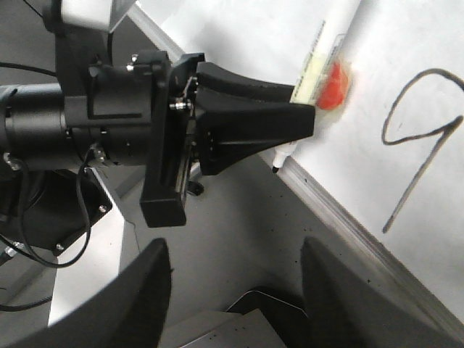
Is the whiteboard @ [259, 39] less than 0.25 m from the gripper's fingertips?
Yes.
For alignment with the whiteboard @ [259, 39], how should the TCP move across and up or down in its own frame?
Right by 0.021 m, up by 0.066 m.
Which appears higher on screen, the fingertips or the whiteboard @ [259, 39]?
The whiteboard @ [259, 39].
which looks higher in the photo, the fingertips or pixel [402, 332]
The fingertips.
